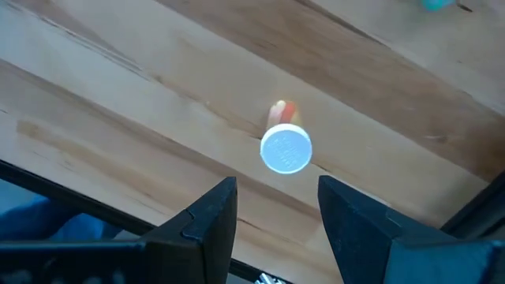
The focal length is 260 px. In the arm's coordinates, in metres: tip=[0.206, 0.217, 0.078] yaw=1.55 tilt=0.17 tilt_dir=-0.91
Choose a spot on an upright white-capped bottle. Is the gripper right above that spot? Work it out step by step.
Upright white-capped bottle: pixel (286, 148)
Going straight down, the gripper lands at: (284, 161)
Offset right in the picture ≈ 0.001 m
Offset up in the picture ≈ 0.007 m
Picture right, in the arm's axes = (cos(yaw), sin(yaw)) = (cos(1.55), sin(1.55)) = (0.021, 1.000)
Picture up, in the arm's axes = (-sin(yaw), cos(yaw)) = (-1.000, 0.021)
Move = offset right × picture right + offset up × picture up = 0.001 × (0.021, 1.000) + 0.007 × (-1.000, 0.021) = (-0.007, 0.001) m
Goal = tip + move = (0.206, 0.217) + (-0.007, 0.001) = (0.199, 0.218) m
Distance to move = √((-0.007)² + 0.001²) = 0.007 m
Lined up (within 0.02 m)? 0.007 < 0.02, so yes
